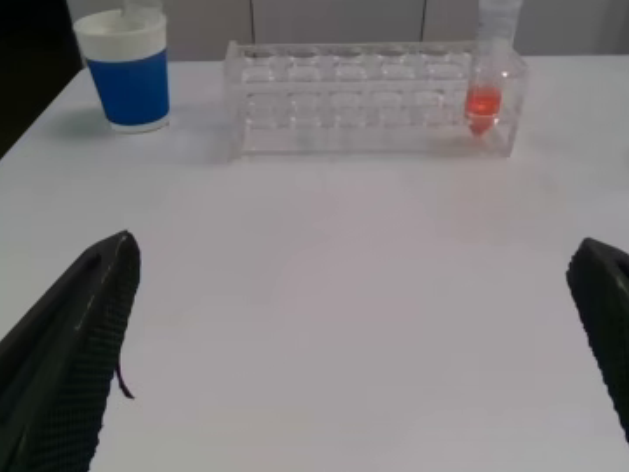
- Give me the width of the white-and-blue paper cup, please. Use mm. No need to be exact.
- 65 mm, roughly.
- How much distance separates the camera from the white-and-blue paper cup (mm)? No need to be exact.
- Roughly 457 mm from the viewpoint.
